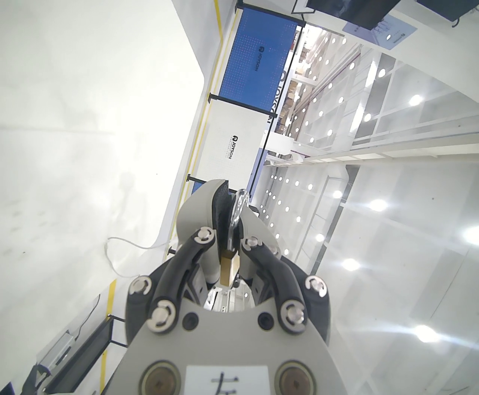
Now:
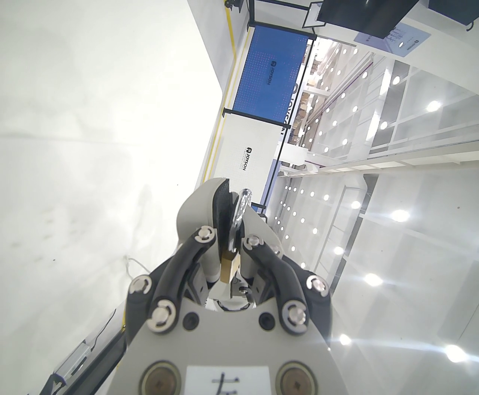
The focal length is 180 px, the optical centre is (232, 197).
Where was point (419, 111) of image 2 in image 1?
[401, 105]
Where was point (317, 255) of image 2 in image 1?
[299, 242]
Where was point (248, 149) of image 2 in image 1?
[234, 137]
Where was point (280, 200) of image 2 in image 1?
[265, 189]
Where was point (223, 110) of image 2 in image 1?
[209, 95]
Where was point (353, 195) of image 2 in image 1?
[335, 184]
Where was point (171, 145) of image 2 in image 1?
[151, 132]
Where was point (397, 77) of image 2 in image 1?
[383, 70]
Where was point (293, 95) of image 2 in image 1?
[281, 83]
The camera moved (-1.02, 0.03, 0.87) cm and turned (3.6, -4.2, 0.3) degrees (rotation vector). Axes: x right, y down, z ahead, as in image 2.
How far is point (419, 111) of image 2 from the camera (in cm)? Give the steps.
Match in image 1: (401, 105)
Lens distortion: too large to triangulate
Depth ≈ 318.4 cm
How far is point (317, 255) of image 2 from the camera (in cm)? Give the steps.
Match in image 1: (299, 242)
Lens distortion: small
Corrected for the turn = (299, 242) rotated by (-3.6, 4.2, -0.3) degrees = (316, 255)
Disparity in x = 316 - 317 = -1 px, too small to triangulate
Depth ≈ 539.0 cm
